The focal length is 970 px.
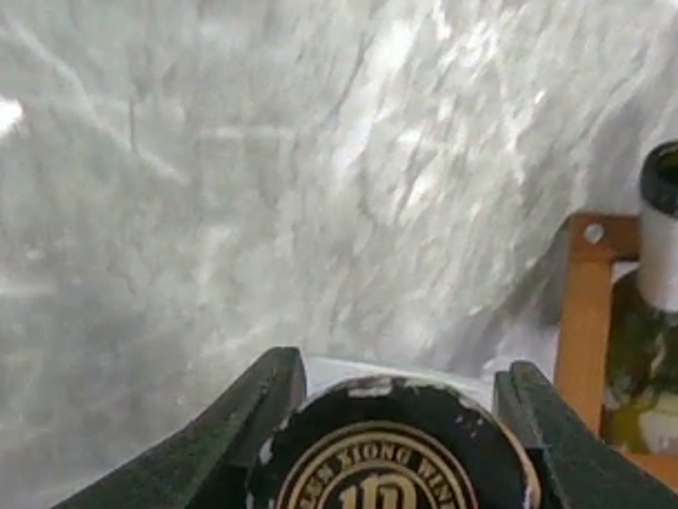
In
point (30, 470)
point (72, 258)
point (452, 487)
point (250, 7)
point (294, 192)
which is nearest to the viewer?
point (452, 487)

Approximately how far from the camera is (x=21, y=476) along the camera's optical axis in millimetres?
291

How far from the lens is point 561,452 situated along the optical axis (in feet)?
0.325

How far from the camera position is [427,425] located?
97 millimetres

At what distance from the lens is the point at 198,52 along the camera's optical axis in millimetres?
210

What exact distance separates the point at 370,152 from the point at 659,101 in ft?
0.513

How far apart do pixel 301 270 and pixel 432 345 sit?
0.429 ft

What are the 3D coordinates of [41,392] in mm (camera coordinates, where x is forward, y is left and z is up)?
(267, 79, -37)

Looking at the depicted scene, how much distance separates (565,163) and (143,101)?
20.0 cm

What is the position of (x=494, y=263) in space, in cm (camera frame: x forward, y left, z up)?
(39.3, -6.5, -0.4)

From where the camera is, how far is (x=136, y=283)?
0.256 metres

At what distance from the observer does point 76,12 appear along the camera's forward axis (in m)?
0.185

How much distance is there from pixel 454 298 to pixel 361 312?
0.192 feet

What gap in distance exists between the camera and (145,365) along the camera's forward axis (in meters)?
0.289

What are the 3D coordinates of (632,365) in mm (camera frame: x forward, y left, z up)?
(391, -122, -46)

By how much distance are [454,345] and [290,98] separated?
0.715ft

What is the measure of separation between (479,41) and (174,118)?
0.314 ft

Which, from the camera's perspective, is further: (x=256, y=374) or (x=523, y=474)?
(x=256, y=374)

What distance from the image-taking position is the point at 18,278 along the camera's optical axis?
9.01 inches

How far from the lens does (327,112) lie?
253 millimetres

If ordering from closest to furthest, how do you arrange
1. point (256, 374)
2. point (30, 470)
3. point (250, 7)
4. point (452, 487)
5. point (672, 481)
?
point (452, 487) → point (256, 374) → point (250, 7) → point (30, 470) → point (672, 481)

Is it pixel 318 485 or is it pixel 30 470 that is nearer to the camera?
pixel 318 485
